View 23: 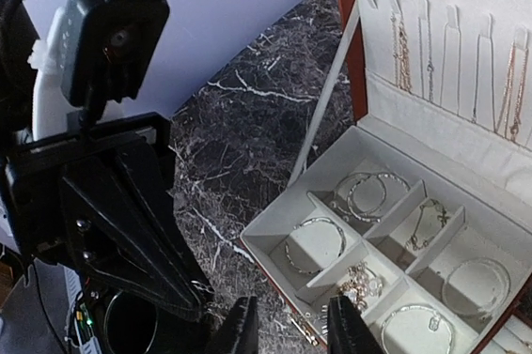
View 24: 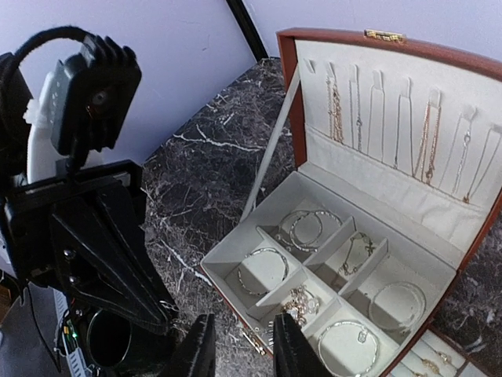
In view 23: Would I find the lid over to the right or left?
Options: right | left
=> right
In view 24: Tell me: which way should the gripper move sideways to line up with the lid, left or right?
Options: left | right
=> right
